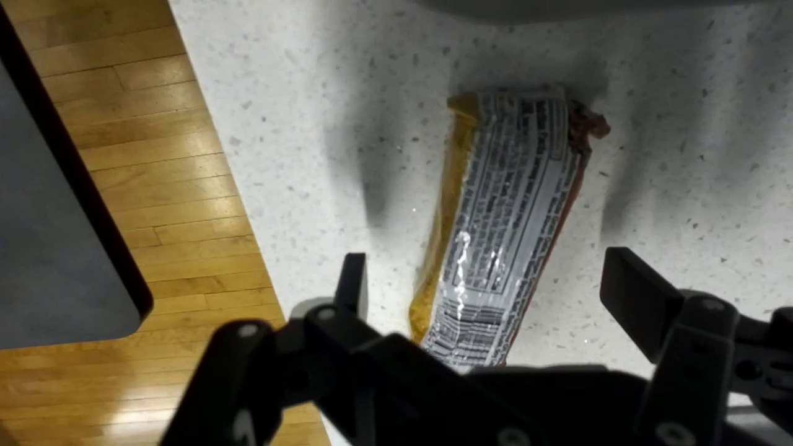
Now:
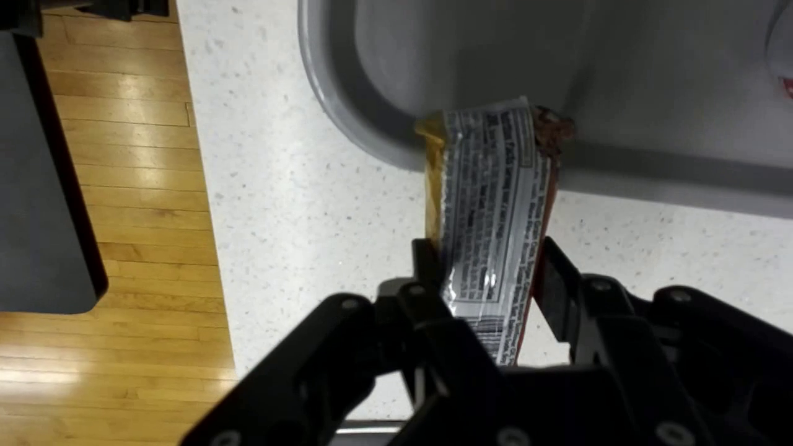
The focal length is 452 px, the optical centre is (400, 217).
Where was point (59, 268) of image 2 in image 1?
[93, 286]
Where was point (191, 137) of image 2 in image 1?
hidden
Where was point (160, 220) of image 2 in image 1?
[235, 248]
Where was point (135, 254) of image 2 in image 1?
[218, 285]
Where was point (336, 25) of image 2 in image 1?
out of view
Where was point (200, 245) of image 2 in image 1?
hidden
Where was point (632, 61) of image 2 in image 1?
out of view
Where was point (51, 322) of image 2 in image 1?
[156, 362]
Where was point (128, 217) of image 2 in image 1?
[205, 249]
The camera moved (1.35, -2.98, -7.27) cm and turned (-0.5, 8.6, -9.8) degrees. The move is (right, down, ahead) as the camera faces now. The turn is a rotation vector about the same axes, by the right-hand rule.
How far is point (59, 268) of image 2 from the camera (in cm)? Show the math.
In image 1: (93, 286)
Lens distortion: small
Without the rotation = (93, 286) rotated by (0.5, -8.6, 9.8) degrees = (-26, 224)
Parallax in x = -26 - 59 = -85 px
Pixels from centre = -26 - 400 = -426 px
Depth = (focal length · move right - pixels from centre · move ahead) / parallax = (452 · 1.35 - (-426) · (-7.27)) / (-85) = (610.2 - 3097.02) / (-85) = -2486.82 / (-85) = 29.3 cm
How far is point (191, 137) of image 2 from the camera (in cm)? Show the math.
In image 1: hidden, so can't triangulate
Depth by eye ≈ 112.0 cm
